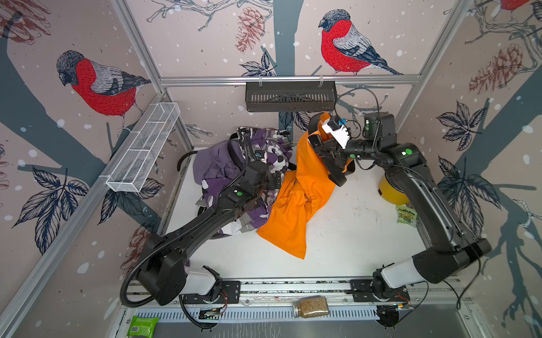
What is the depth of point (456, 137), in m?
0.740
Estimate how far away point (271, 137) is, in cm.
116.4
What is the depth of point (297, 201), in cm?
94.0
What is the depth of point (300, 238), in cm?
84.8
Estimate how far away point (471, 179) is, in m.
0.688
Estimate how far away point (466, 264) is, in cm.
39.5
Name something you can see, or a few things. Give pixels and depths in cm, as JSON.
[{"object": "black hanging wire basket", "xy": [261, 96], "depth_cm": 95.9}]
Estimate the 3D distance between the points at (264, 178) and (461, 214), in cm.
72.2
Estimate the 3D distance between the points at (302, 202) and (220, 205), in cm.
47.1
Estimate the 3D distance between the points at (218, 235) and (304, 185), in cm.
44.2
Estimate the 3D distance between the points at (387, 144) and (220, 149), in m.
0.787
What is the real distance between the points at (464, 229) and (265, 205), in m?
0.643
